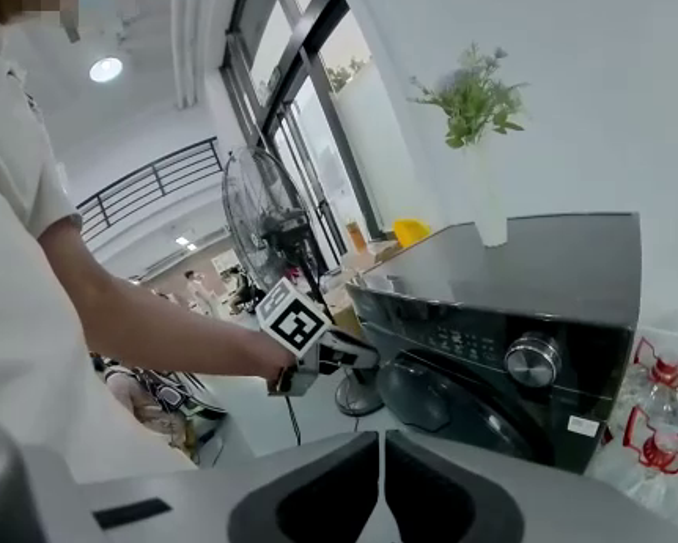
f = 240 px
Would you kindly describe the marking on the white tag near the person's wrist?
It has a black and white square pattern, like a printed fiducial marker.
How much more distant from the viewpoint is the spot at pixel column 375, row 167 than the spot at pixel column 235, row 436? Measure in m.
0.46
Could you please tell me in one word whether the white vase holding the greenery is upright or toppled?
Upright
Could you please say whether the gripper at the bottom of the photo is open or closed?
Almost fully closed
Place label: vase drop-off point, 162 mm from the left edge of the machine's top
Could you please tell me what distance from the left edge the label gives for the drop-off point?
The label gives a distance of 162 mm from the left edge.
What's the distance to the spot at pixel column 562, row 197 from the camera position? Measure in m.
0.54
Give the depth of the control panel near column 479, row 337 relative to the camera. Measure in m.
0.27
